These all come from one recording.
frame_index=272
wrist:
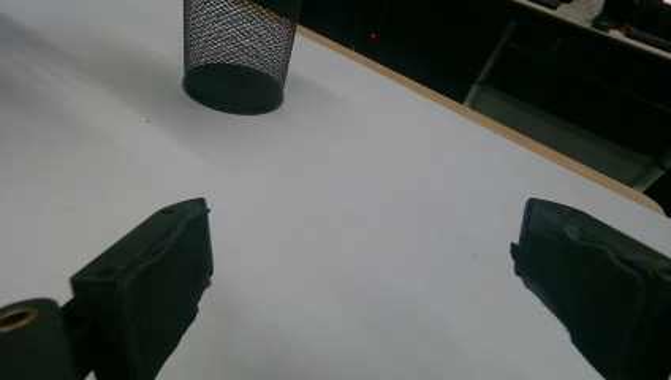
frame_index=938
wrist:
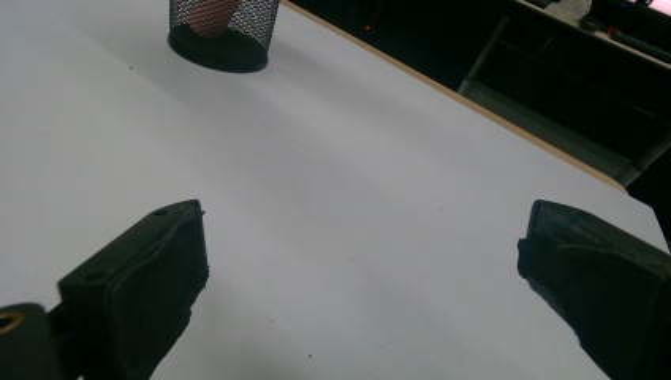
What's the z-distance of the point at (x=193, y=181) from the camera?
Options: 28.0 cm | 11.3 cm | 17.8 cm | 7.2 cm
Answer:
17.8 cm
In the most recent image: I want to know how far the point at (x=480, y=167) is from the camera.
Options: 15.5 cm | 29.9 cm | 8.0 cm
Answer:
29.9 cm
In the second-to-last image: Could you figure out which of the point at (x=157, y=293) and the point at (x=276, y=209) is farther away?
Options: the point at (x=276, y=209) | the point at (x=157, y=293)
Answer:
the point at (x=276, y=209)
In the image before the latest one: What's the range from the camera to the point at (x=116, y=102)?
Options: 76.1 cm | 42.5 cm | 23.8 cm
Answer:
23.8 cm
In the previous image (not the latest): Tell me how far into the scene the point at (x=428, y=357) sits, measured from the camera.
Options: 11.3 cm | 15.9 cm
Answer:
15.9 cm
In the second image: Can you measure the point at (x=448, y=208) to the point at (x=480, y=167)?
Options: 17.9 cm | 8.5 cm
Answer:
8.5 cm
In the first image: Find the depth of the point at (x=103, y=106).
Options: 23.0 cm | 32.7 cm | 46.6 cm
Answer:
23.0 cm
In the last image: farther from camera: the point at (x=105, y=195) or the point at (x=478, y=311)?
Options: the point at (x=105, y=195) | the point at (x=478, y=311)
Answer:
the point at (x=478, y=311)
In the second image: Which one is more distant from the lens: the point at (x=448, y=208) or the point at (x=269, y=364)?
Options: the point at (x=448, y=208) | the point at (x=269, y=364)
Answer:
the point at (x=448, y=208)
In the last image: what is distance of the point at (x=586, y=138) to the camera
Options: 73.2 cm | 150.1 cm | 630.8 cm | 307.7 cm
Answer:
150.1 cm
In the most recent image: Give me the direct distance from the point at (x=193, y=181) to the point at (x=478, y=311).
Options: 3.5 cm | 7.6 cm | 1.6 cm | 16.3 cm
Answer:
16.3 cm
